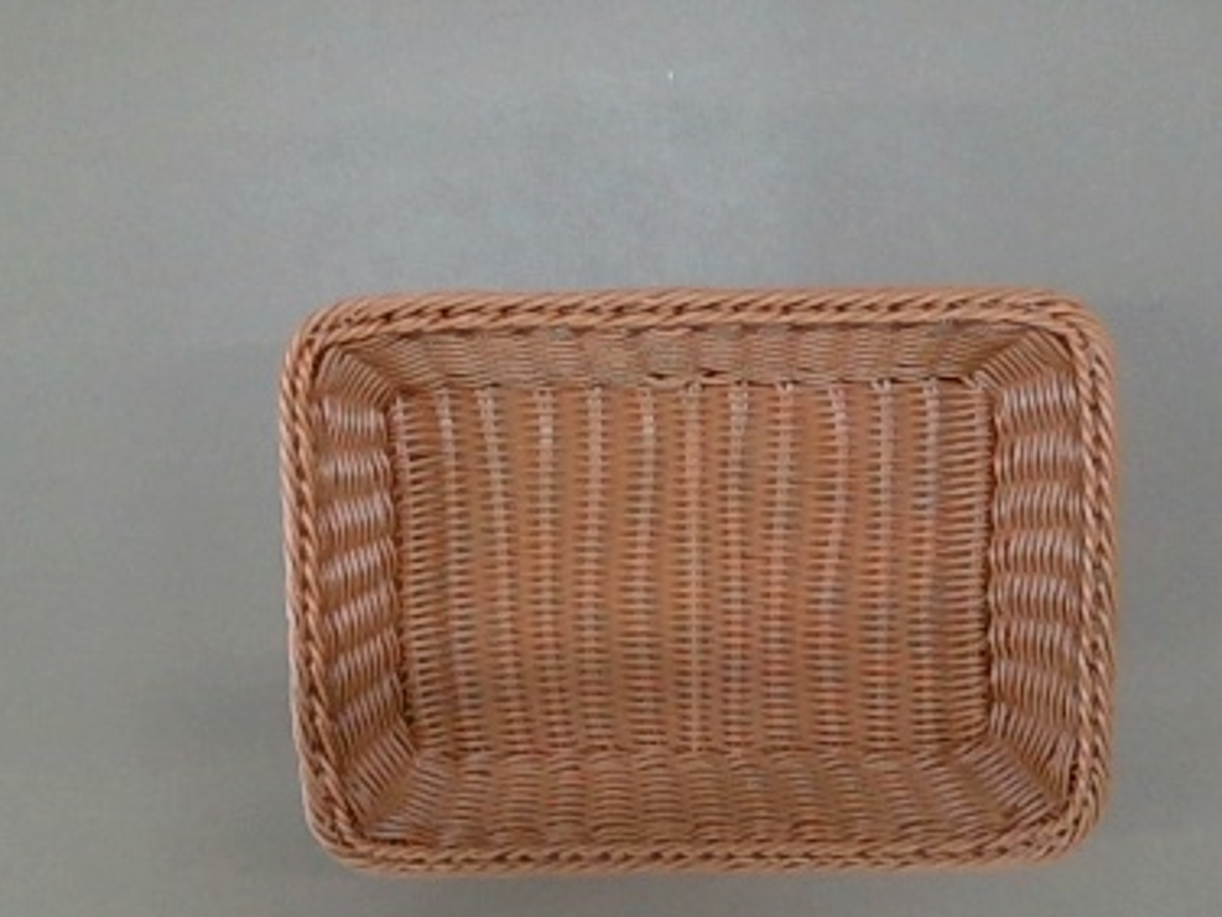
Width of the brown wicker basket please.
Answer: Roughly 241 mm
Estimate the actual length of the brown wicker basket.
Answer: Roughly 340 mm
Work out how far the brown wicker basket is from the camera's viewpoint.
Answer: Roughly 582 mm
